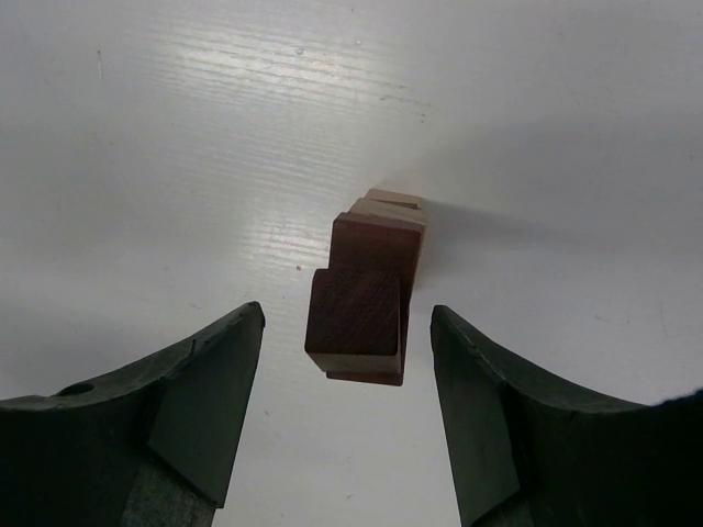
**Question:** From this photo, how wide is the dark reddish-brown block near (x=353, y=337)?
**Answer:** The width across the dark reddish-brown block near (x=353, y=337) works out to 29 millimetres.

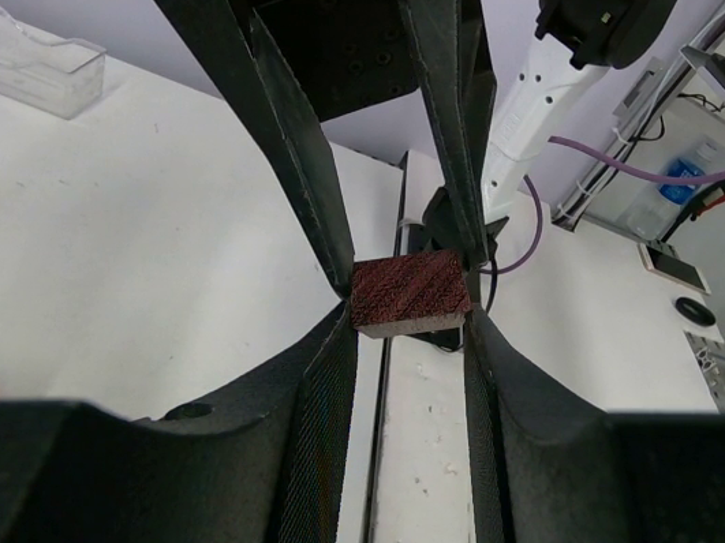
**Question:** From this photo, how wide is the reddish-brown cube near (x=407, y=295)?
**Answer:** The width across the reddish-brown cube near (x=407, y=295) works out to 29 millimetres.

